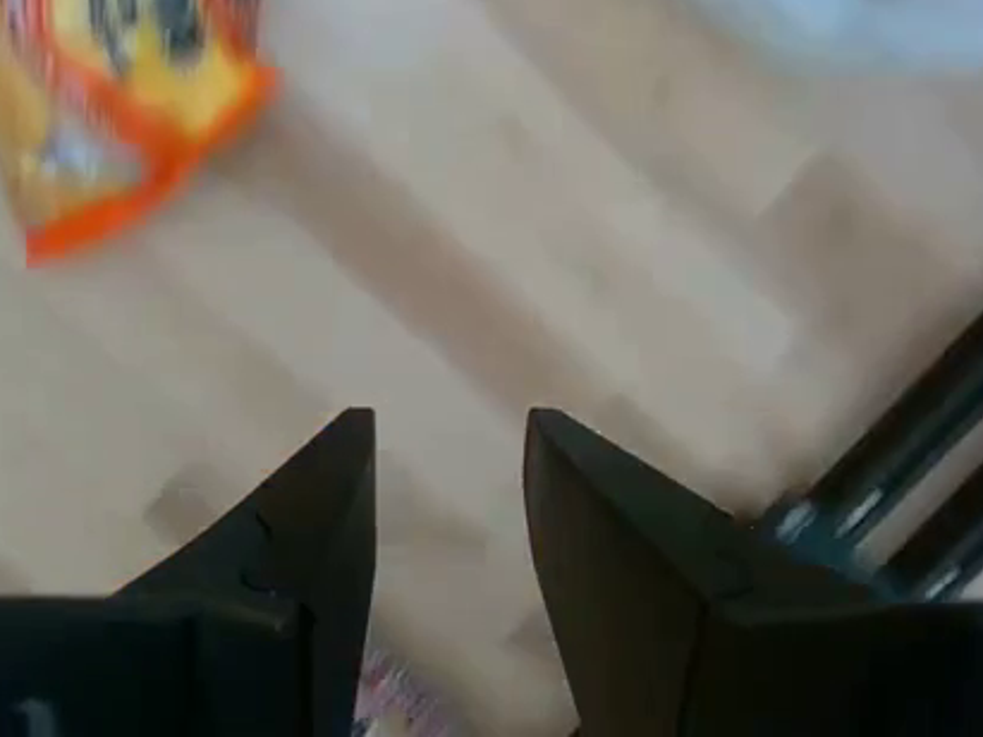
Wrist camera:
What is the forward (approach-axis) distance from the jaw tips to the loose orange packet near 96,41?
=> 16.6 centimetres
For a straight-on approach to the loose orange packet near 96,41, what lateral and vertical repositioning does the gripper need first?
=> left 10.2 centimetres, up 5.1 centimetres
